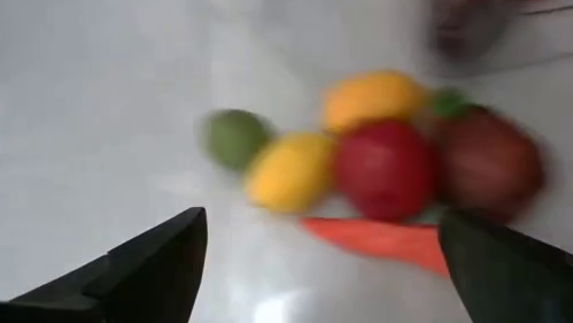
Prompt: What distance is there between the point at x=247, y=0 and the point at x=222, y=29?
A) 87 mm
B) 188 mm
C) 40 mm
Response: C

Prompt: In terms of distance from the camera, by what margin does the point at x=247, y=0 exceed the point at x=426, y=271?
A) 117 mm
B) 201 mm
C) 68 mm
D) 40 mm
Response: A

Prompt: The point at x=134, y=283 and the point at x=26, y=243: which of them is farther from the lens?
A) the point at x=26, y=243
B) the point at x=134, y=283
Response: A

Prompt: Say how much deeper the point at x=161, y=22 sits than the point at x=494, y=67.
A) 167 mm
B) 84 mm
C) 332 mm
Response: B

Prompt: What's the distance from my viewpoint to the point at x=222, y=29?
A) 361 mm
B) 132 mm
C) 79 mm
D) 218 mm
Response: A

